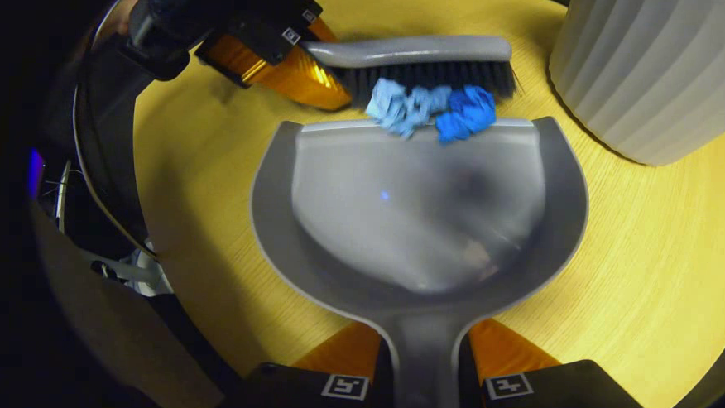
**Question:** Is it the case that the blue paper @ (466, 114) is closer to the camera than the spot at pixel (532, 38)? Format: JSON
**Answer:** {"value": true}

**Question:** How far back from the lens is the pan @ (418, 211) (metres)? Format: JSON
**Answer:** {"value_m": 0.17}

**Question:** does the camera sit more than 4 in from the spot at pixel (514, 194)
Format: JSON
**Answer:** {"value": true}

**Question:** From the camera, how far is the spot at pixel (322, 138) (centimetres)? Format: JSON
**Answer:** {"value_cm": 20}

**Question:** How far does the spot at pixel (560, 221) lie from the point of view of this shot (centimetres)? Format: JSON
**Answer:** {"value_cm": 13}

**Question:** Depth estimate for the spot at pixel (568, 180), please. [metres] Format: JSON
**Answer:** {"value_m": 0.13}

